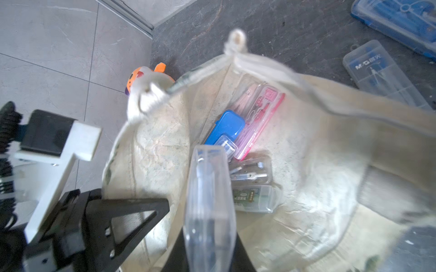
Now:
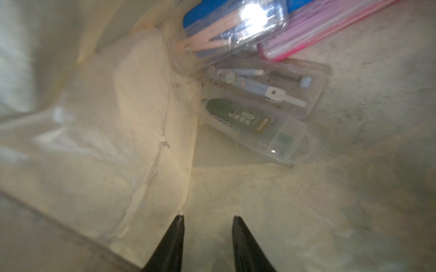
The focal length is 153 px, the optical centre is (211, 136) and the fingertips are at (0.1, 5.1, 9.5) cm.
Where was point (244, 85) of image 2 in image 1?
[235, 178]
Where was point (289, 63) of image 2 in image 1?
[249, 158]
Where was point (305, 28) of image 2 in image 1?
[246, 141]
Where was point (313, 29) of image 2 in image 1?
[249, 140]
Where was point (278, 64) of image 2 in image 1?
[245, 161]
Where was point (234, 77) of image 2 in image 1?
[229, 176]
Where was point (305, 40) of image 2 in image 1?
[248, 145]
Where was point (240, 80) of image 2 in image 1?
[233, 176]
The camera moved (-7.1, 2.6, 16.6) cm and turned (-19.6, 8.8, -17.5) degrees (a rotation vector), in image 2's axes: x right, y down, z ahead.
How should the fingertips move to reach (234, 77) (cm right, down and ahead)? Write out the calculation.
Match in image 1: (229, 176)
Lens distortion: small, but non-square pixels can throw off triangulation
Estimated depth ≈ 18.8 cm
Right of the camera ≈ 2.7 cm
Down from the camera ≈ -6.7 cm
Offset = (right, down, depth) - fingertips = (2.7, -6.7, 18.8) - (0.1, 5.1, 9.5) = (2.6, -11.8, 9.3) cm
Would the fingertips close on that exact spot? no
